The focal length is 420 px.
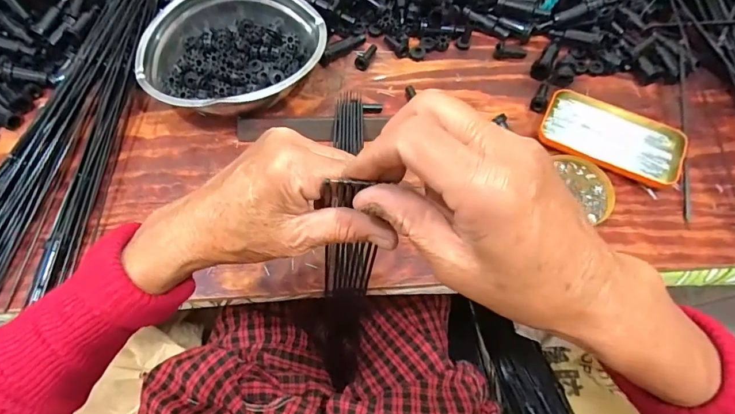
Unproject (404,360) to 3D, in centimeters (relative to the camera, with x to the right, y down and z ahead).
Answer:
(4.7, 21.0, 58.3)

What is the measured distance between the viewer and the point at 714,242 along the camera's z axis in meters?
0.474

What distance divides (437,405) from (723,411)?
382mm

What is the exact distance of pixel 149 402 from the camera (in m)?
0.522

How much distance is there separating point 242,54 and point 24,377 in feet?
1.343

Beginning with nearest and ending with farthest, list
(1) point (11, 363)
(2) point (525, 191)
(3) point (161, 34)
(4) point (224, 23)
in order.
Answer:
(2) point (525, 191) → (1) point (11, 363) → (3) point (161, 34) → (4) point (224, 23)

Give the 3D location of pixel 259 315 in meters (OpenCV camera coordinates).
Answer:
(-0.158, 0.157, 0.595)

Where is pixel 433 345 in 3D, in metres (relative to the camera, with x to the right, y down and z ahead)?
(0.089, 0.194, 0.604)

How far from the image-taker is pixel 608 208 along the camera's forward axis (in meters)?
0.472

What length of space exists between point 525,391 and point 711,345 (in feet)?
3.151

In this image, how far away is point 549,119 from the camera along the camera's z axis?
1.705ft

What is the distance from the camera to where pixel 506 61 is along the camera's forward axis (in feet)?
1.835

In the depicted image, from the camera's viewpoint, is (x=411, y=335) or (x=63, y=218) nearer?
(x=63, y=218)

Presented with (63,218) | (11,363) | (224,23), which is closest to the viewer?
(11,363)

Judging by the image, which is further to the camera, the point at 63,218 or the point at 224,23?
the point at 224,23

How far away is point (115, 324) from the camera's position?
0.230 metres

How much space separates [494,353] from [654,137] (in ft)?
2.485

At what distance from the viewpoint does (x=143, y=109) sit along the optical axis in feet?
1.621

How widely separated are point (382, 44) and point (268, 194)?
40.1 centimetres

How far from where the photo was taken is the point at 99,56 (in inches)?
18.24

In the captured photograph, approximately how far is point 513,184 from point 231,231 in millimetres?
147

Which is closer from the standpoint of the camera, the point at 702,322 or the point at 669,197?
the point at 702,322

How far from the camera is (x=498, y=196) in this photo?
0.175m
